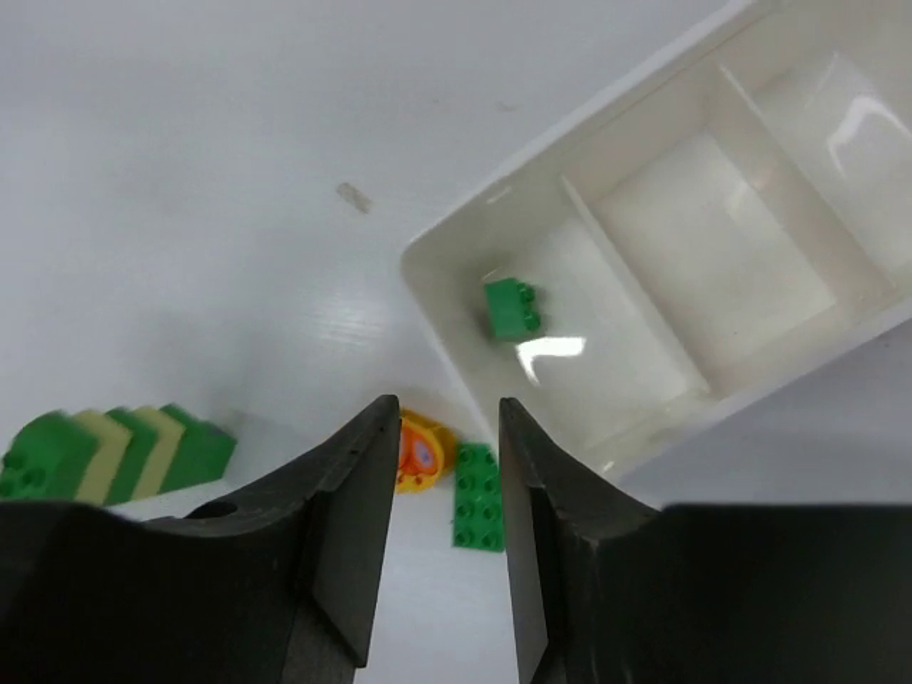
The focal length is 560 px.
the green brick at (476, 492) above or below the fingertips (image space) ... below
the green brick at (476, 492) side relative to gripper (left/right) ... right
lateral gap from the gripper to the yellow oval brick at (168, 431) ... 0.176 meters left
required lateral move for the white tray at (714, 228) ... right
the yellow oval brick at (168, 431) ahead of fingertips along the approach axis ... 0.091 meters
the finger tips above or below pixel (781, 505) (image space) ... above
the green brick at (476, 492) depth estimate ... 0.333 meters
